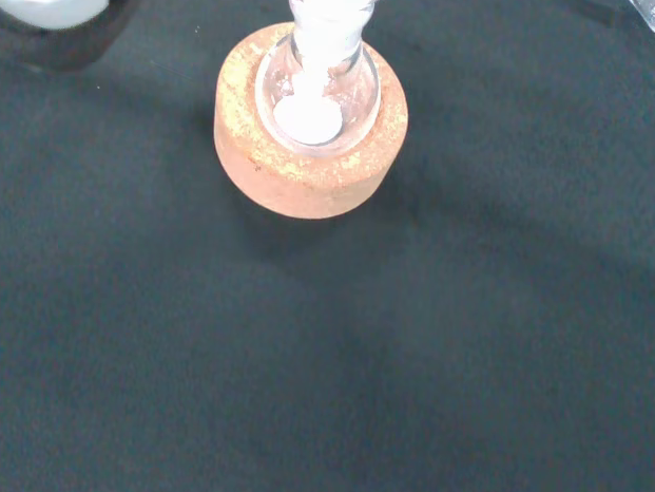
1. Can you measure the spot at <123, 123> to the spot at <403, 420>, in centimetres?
17
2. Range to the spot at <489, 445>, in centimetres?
25
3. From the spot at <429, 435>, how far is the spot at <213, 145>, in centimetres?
15
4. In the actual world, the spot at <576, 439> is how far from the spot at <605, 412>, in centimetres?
2
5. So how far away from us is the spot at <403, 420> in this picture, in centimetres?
25
